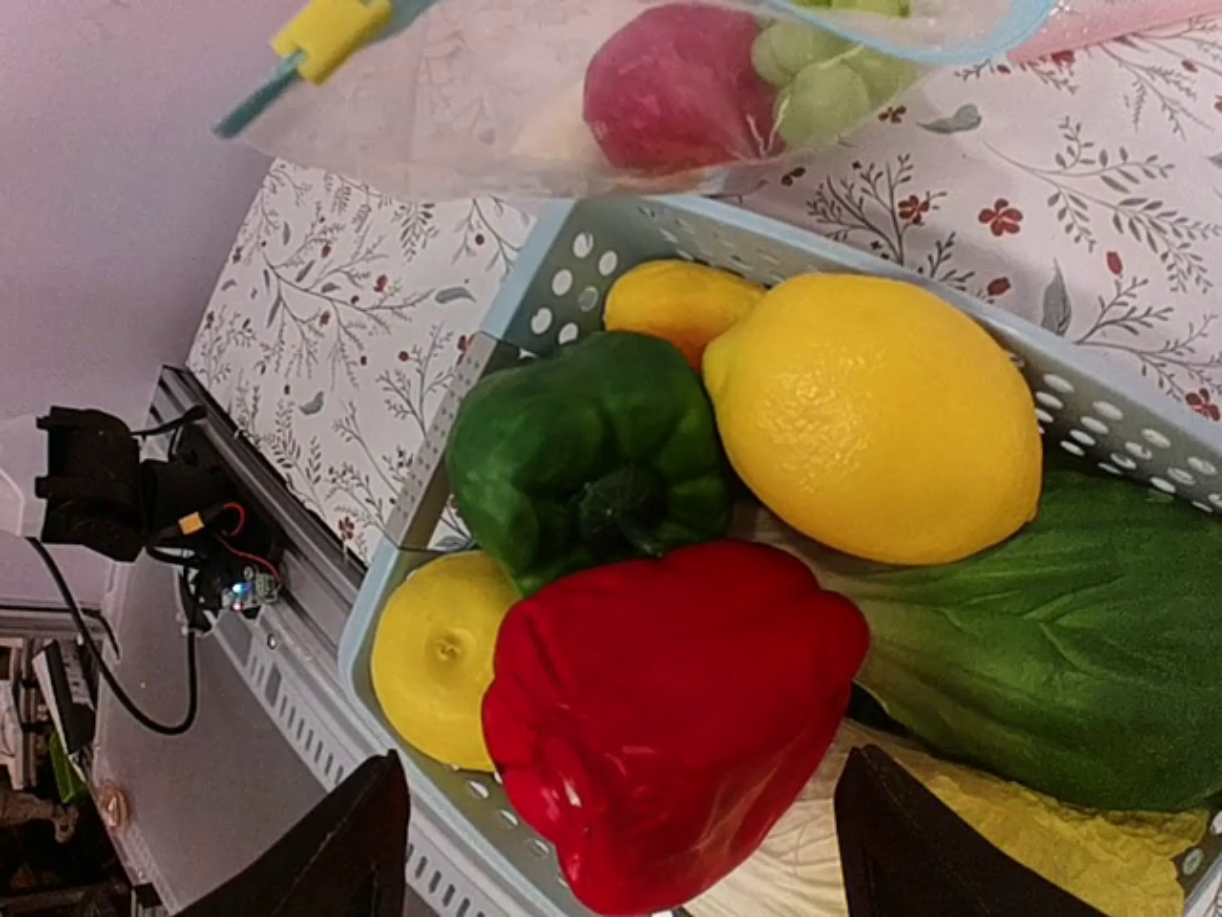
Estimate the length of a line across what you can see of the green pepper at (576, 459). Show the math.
Real span ≈ 6.3 cm
Endpoints: (456, 496), (713, 418)
Span in the image = √((713 − 456)² + (496 − 418)²) = 269 px
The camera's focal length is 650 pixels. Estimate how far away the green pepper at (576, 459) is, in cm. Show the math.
Depth = focal length × real span ÷ span in the image = 650 × 6.3 ÷ 269 = 15.2 cm
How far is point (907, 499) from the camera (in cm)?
12.7
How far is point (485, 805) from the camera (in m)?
0.196
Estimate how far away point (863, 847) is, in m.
0.080
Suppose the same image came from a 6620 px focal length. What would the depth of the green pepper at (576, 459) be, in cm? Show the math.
Depth = focal length × real span ÷ span in the image = 6620 × 6.3 ÷ 269 = 155.0 cm
